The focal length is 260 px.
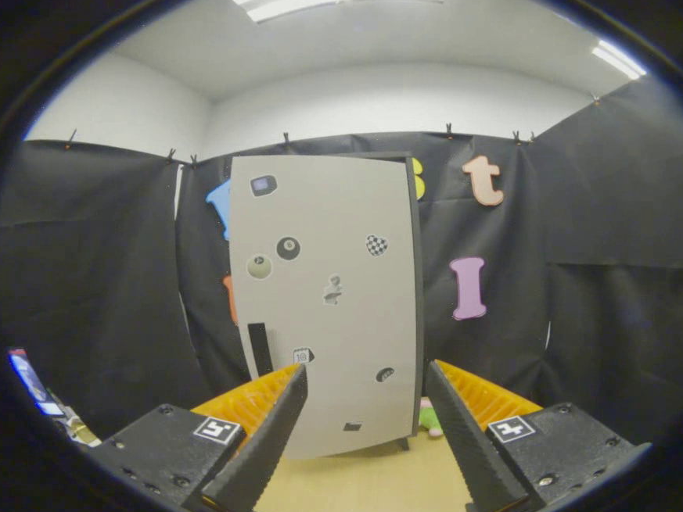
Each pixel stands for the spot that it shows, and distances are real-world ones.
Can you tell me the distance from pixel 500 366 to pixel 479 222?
0.93 meters

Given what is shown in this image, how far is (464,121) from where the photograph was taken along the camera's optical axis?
4.222 ft

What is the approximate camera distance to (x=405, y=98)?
1370mm

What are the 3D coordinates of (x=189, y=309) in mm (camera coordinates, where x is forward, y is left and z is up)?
(1177, 821, -311)

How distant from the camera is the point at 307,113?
1457mm

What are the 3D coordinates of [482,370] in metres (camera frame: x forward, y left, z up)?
(1.112, -0.762, -0.705)

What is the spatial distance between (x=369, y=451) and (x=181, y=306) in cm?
119.9

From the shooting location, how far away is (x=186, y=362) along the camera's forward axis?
42.59 inches

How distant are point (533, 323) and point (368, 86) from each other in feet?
6.68

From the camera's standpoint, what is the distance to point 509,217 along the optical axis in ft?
3.83

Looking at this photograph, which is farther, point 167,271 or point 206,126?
point 206,126

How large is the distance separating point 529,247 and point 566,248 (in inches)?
8.87

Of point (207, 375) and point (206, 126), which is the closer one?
point (207, 375)

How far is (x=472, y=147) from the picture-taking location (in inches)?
48.92

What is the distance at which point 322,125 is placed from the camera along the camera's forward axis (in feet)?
4.67

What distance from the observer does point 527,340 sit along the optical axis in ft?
3.49

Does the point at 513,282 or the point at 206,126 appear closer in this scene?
the point at 513,282

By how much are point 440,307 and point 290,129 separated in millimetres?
1517

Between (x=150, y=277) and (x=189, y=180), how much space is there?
0.71m

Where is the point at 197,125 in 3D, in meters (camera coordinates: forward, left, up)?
(1.454, 1.092, 1.143)

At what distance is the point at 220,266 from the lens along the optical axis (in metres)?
1.23
